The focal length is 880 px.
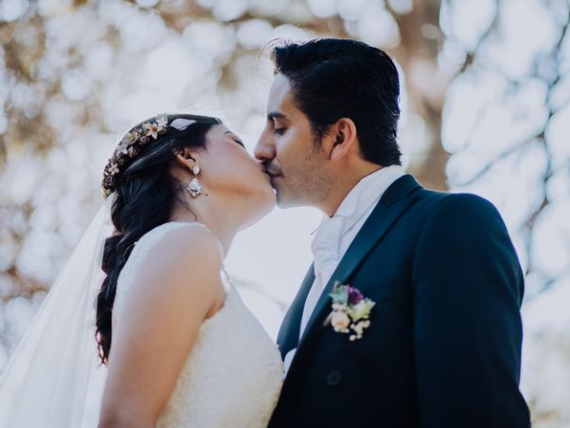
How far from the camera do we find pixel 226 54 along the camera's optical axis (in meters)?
8.10

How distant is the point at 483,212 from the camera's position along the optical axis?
302cm

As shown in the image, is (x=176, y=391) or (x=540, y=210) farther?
(x=540, y=210)

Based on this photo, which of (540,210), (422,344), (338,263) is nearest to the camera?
(422,344)

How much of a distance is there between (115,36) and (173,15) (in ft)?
1.85

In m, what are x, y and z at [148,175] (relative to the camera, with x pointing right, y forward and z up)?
(-0.57, 3.68, 0.16)

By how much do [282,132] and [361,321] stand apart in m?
1.22

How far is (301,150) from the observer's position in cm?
385

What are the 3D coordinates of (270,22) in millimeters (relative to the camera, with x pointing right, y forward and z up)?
(-137, 8097, 1764)

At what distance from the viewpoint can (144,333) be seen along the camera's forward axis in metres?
2.86

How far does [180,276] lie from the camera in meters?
2.97

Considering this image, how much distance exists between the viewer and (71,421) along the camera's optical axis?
328 cm

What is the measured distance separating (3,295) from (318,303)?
5827 mm

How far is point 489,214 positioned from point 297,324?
1.02 meters

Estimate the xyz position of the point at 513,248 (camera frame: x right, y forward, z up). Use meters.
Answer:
(0.79, 3.02, -0.12)

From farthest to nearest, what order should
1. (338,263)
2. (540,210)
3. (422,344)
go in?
(540,210) → (338,263) → (422,344)

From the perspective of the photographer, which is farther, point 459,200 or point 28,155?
point 28,155

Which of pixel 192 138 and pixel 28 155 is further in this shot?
pixel 28 155

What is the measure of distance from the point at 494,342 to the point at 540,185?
5.19 meters

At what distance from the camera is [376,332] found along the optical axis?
296 centimetres

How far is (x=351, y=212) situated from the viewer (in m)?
3.66

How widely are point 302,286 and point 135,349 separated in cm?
125

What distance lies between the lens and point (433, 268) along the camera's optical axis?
114 inches
